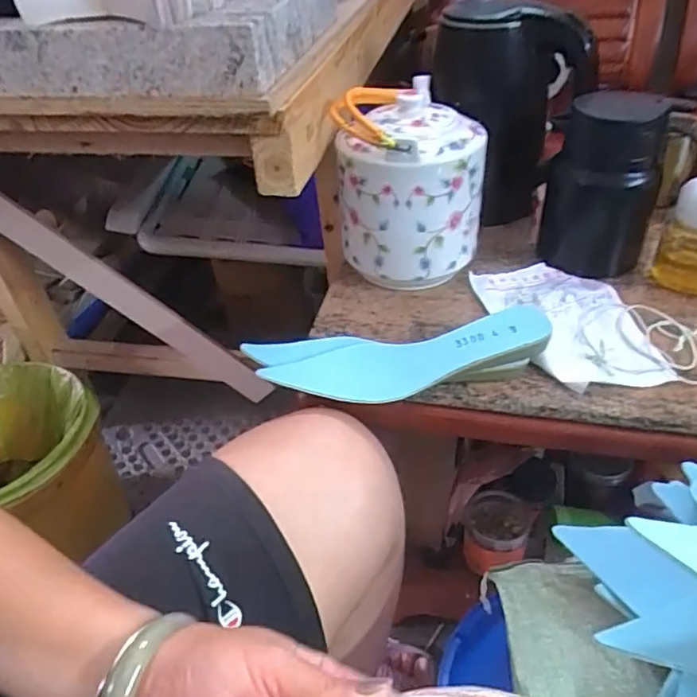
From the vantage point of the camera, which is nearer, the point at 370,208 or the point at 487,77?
the point at 370,208

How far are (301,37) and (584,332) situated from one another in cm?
39.5

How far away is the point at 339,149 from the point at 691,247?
1.274 ft

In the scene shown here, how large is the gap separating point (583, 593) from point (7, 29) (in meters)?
0.653

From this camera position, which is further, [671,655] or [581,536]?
[581,536]

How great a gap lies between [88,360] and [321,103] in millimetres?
690

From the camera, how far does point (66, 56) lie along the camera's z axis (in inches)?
18.96

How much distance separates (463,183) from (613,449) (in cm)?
28.4

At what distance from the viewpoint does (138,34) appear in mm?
458

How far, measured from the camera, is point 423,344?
54.1cm

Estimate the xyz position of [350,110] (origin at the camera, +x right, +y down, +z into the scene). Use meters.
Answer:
(0.002, -0.237, 0.580)

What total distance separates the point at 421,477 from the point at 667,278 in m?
0.353

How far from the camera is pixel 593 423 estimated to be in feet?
1.657

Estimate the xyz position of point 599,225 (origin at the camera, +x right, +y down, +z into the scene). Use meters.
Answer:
(0.275, -0.135, 0.637)

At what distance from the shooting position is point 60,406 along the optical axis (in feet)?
2.915

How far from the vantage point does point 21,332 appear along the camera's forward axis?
3.349 feet

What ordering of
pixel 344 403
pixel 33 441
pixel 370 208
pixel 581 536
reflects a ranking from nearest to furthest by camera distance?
pixel 581 536
pixel 344 403
pixel 370 208
pixel 33 441

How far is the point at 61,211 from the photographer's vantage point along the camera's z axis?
1349 millimetres

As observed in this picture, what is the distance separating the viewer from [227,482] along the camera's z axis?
451mm

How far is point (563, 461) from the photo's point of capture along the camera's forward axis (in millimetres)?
833

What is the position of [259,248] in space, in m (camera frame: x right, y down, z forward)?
(-0.173, -0.195, 1.134)

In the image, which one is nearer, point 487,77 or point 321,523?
point 321,523

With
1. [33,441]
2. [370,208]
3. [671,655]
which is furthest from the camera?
[33,441]
